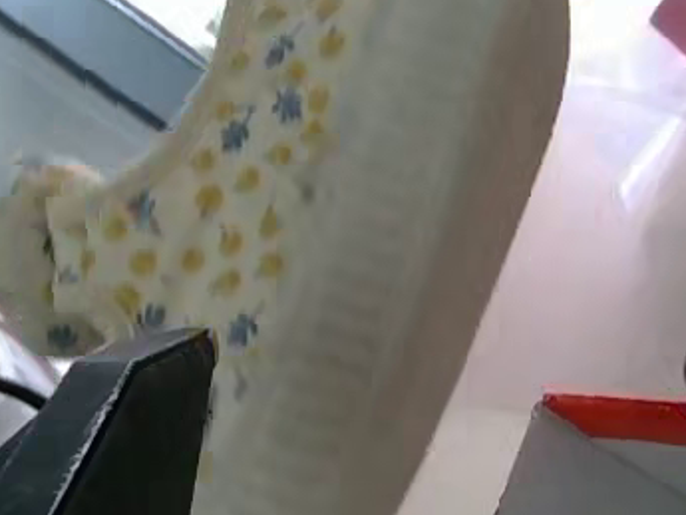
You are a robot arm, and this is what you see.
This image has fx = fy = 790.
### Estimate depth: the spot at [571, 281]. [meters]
approximately 0.413 meters

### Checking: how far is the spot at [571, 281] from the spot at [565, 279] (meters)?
approximately 0.005 meters

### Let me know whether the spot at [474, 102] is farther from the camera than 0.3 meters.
no

